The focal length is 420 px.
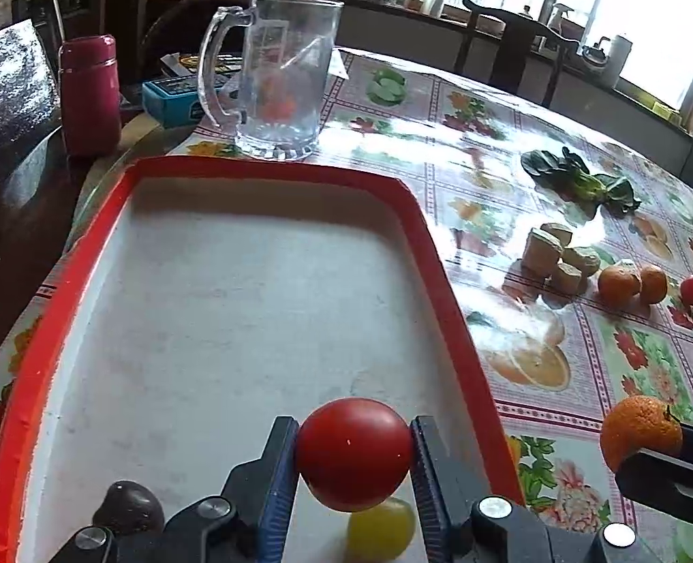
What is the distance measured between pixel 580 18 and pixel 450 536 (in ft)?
6.572

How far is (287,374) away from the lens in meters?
0.200

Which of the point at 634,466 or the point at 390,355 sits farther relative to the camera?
the point at 390,355

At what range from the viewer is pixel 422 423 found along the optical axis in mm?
110

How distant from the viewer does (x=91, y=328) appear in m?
0.195

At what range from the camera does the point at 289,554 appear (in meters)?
0.135

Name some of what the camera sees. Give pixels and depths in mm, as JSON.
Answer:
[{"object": "shiny fruit-and-flower cloth", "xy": [633, 350], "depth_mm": 271}, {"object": "small yellow-green grape", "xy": [381, 529], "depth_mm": 131}, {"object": "round red tomato", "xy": [355, 452], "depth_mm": 98}, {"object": "dark plum", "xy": [129, 508], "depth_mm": 116}, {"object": "red-rimmed white tray", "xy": [428, 255], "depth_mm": 259}]

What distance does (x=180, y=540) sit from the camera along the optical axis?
0.210 feet

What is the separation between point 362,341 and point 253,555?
0.162 m

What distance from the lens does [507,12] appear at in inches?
48.78

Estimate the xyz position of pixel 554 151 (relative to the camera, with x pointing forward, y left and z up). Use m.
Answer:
(0.516, -0.287, 0.187)

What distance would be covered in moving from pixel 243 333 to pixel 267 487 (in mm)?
137

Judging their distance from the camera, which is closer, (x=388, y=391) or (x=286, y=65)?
(x=388, y=391)

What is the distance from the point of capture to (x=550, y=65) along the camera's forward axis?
1.348 m

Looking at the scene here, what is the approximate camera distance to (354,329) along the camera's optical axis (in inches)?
9.07

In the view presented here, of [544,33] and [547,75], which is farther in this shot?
[547,75]

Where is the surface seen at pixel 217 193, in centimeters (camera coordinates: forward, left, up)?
(29.3, 9.4, 6.5)

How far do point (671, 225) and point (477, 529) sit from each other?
2.008ft
